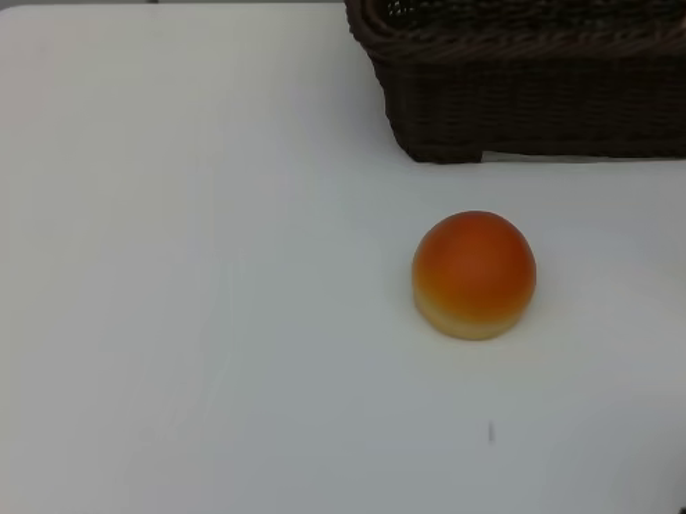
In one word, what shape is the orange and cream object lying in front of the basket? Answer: Round
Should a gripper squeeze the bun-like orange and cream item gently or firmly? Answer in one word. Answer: Gently
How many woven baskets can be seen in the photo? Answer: Just one
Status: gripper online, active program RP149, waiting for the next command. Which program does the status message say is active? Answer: Program RP149
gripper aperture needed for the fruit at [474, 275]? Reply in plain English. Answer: 6.4 cm, roughly.
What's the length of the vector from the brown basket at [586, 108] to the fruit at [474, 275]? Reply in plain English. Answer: The distance is about 13.5 cm.
